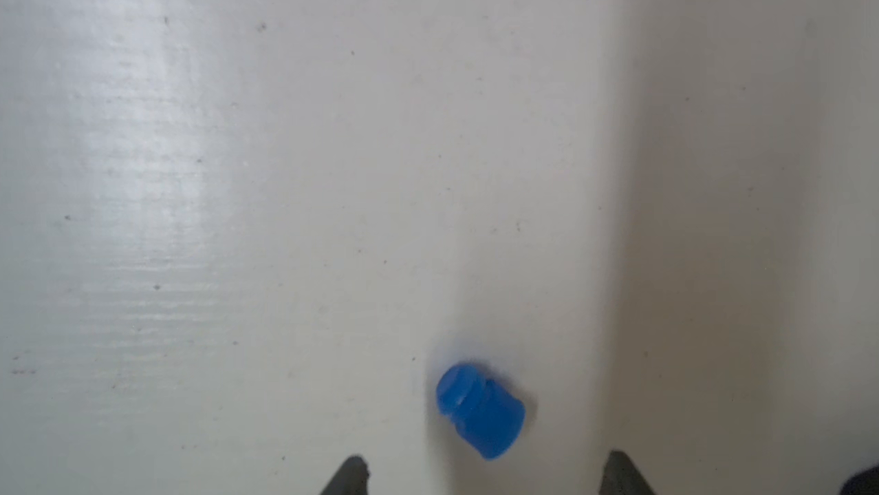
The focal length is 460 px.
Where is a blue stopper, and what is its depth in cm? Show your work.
Pixel: (485, 415)
Edge pixels: (443, 374), (514, 440)
Apparent size = √((514 − 443)² + (440 − 374)²) = 97 px
Real size ≈ 2.5 cm
Distance = focal length × real size / apparent size = 460 × 2.5 / 97 = 11.9 cm
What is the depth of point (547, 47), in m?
0.112
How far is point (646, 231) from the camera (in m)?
0.132
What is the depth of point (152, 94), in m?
0.100
